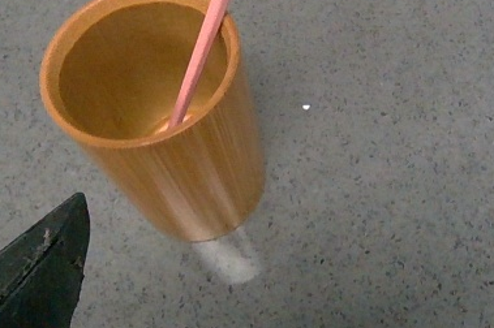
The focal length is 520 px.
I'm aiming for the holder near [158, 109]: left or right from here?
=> To center on the holder near [158, 109], the arm must translate left.
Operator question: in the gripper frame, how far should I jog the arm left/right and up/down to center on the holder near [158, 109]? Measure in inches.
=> The sideways and vertical offset from the gripper's axis to the holder near [158, 109] is 2.3 inches left and 3.2 inches down.
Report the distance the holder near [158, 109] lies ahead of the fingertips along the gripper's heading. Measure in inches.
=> The holder near [158, 109] lies ahead of the gripper tips, along the gripper axis, by 6.4 inches.
